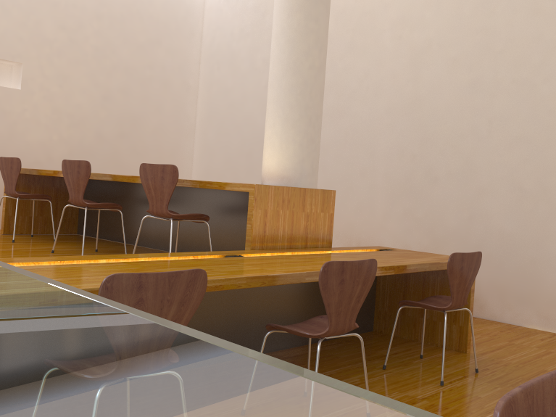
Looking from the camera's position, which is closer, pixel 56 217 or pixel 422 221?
pixel 422 221

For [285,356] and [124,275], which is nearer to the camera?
[124,275]

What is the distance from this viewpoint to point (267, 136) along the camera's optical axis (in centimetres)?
476

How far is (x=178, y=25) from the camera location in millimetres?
7717

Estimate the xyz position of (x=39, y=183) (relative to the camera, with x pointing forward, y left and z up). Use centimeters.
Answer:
(607, 222, 24)

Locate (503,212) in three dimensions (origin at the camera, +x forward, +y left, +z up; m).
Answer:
(5.30, -1.88, -0.03)

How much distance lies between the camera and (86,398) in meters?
1.03

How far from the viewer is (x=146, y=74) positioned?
7434 mm

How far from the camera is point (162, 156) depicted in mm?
7692

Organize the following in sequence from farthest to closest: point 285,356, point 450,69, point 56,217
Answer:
point 56,217 > point 450,69 > point 285,356

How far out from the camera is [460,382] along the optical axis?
3460mm

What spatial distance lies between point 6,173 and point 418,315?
3.56 m

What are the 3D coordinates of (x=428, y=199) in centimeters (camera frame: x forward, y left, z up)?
(578, -137, 9)

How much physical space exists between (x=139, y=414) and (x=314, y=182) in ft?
12.9

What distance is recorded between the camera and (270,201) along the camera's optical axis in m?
3.82

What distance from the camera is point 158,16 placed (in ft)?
24.6

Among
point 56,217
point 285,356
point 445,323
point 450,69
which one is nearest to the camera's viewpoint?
point 445,323

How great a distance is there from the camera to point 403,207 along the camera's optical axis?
19.5ft

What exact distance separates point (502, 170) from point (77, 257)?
147 inches

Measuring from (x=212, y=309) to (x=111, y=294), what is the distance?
1.67m

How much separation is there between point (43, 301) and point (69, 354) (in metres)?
0.14

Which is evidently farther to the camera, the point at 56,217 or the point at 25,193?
the point at 56,217

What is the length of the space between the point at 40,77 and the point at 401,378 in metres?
4.87
